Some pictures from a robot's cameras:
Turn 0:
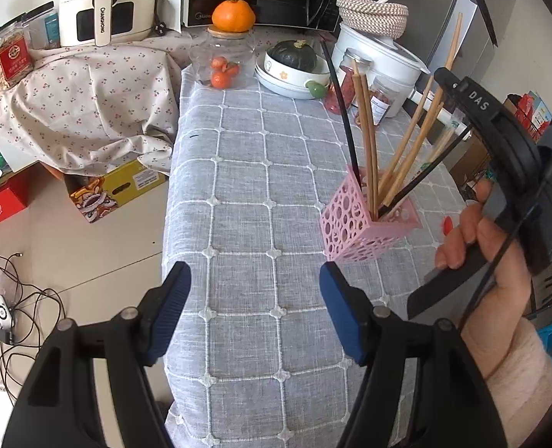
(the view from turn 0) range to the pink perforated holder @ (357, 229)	220 mm
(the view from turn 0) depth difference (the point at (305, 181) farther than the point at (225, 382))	153 mm
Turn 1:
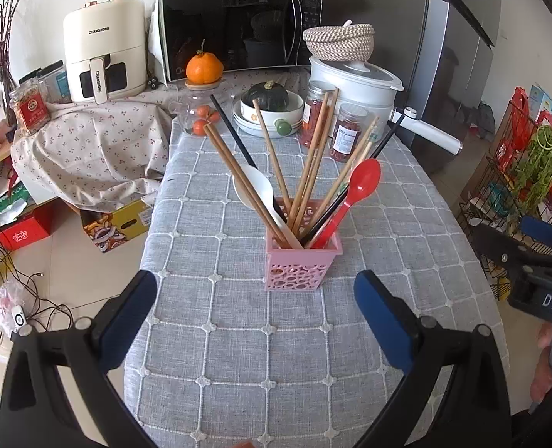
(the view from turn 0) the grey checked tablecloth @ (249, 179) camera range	317 mm
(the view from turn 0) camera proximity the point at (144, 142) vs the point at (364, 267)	the point at (364, 267)
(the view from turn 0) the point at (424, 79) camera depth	518 mm
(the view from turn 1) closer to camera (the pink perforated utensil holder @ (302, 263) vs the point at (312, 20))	the pink perforated utensil holder @ (302, 263)
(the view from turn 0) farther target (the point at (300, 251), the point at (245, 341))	the point at (300, 251)
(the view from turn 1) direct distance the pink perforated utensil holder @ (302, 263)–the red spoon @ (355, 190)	93 mm
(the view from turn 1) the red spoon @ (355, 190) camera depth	214 mm
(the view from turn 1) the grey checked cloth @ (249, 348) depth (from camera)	247 mm
